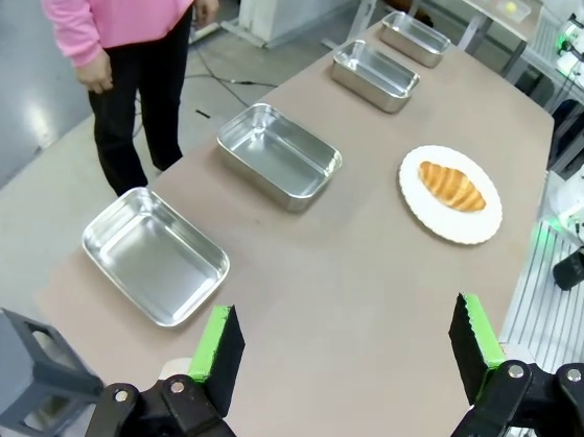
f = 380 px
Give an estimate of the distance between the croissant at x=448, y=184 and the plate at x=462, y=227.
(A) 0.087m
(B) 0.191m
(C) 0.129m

(A)

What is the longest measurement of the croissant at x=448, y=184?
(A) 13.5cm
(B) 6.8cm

(A)

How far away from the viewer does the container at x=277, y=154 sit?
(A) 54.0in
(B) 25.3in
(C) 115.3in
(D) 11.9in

(B)

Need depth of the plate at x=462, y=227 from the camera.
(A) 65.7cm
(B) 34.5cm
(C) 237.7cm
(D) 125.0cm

(A)

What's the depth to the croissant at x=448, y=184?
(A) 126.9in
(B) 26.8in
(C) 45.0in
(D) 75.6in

(B)

